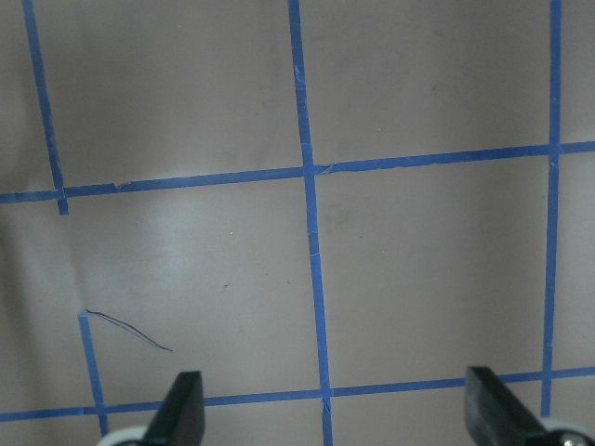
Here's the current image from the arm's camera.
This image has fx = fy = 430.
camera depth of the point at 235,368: 46 centimetres
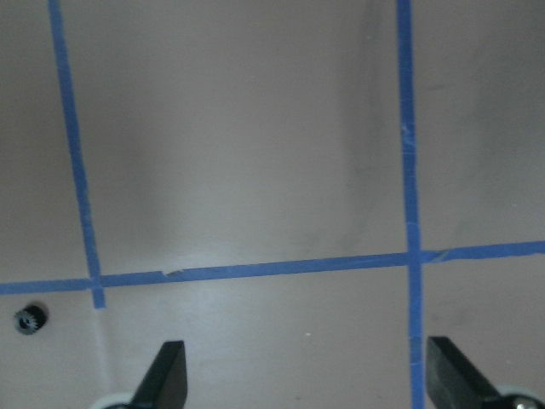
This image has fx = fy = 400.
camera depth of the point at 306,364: 31 centimetres
